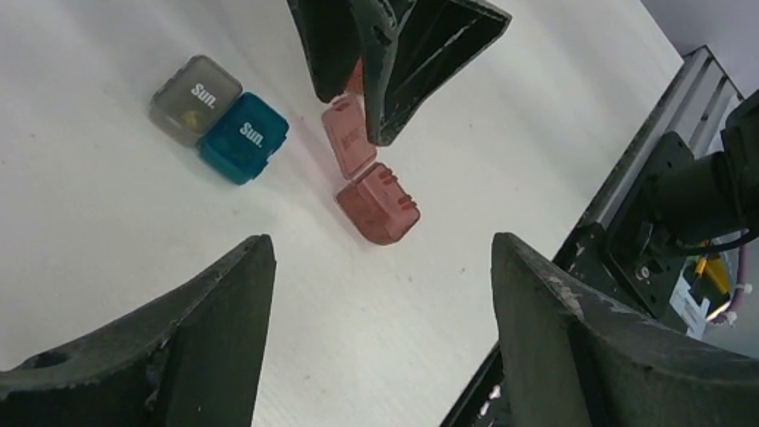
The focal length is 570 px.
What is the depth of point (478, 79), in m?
0.418
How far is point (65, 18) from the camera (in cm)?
26.5
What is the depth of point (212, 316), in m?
0.095
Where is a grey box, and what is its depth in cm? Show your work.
Pixel: (199, 92)
Edges: (164, 130), (224, 70)
Span in pixels = √((224 - 164)² + (130 - 70)²) = 85 px
Physical span ≈ 4.0 cm
Depth = focal length × physical span / span in pixels = 570 × 4.0 / 85 = 26.8 cm
